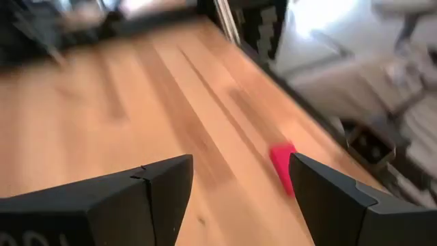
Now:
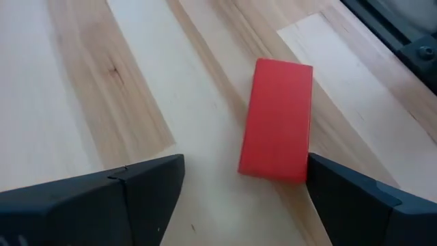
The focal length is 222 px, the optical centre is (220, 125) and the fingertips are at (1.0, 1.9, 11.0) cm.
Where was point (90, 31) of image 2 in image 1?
[189, 126]
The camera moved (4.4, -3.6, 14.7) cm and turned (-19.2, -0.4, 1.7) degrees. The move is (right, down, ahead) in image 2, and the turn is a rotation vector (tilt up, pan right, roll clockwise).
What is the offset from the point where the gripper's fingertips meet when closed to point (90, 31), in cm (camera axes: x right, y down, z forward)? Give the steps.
Same point in image 1: (189, 126)
Lens distortion: small
Corrected for the turn = (189, 126) rotated by (19.2, 0.4, -1.7) degrees = (188, 50)
Disparity in x = 188 − 90 = 98 px
Pixels from centre = 188 − 220 = -32 px
Depth = (focal length × move right − pixels from centre × move ahead) ÷ disparity = (222 × 4.4 − (-32) × 14.7) ÷ 98 = (976.8 − (-470.4)) ÷ 98 = 1447.2 ÷ 98 = 14.8 cm
Right of the camera = (x − centre x) × depth ÷ focal length = (90 − 220) × 14.8 ÷ 222 = -8.7 cm
Down from the camera = (y − centre y) × depth ÷ focal length = (31 − 125) × 14.8 ÷ 222 = -6.3 cm
Offset = (right, down, depth) − fingertips = (-8.7, -6.3, 14.8) − (1.0, 1.9, 11.0) = (-9.7, -8.2, 3.8) cm
Between the fingers? no
